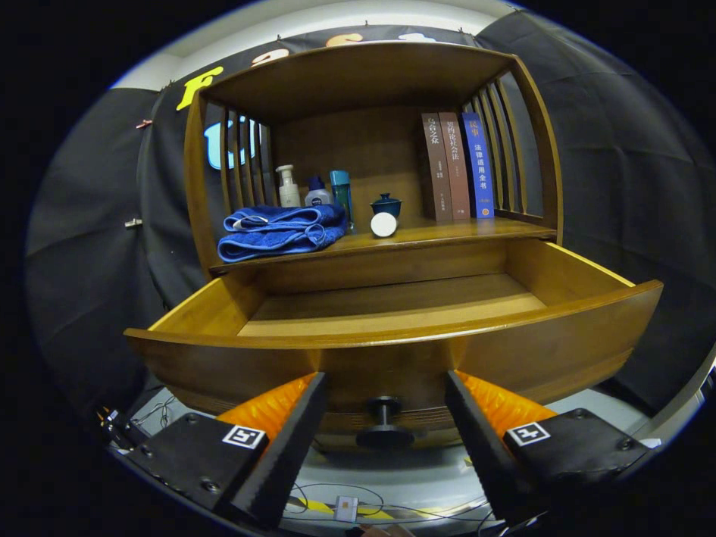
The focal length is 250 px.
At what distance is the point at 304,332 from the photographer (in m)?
0.35

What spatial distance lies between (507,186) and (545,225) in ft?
0.50

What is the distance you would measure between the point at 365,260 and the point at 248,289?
222 mm

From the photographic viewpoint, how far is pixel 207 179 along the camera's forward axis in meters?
0.90

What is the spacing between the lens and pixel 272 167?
59.1cm

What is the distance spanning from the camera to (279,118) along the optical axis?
1.749ft

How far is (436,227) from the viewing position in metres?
0.39

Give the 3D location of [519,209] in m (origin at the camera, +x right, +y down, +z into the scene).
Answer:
(0.311, -0.139, 0.400)

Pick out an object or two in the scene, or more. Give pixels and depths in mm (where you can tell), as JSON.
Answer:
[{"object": "white pump bottle", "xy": [288, 186], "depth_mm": 511}, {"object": "countertop", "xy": [442, 233], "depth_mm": 330}, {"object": "dark blue lidded cup", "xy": [386, 204], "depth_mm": 512}, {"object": "small white-and-blue bottle", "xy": [317, 192], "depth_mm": 531}, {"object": "small card", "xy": [345, 507]}, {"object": "folded blue towel", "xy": [279, 230], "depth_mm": 335}]

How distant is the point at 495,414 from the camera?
75mm

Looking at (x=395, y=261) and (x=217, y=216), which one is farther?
(x=217, y=216)

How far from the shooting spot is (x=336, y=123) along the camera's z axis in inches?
22.24

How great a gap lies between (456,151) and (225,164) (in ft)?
1.46

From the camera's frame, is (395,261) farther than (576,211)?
No

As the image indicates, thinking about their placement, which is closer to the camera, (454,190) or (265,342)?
(265,342)

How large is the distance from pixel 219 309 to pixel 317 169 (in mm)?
478

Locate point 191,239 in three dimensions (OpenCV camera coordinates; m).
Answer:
(-0.824, -0.170, 1.013)

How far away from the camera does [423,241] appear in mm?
301
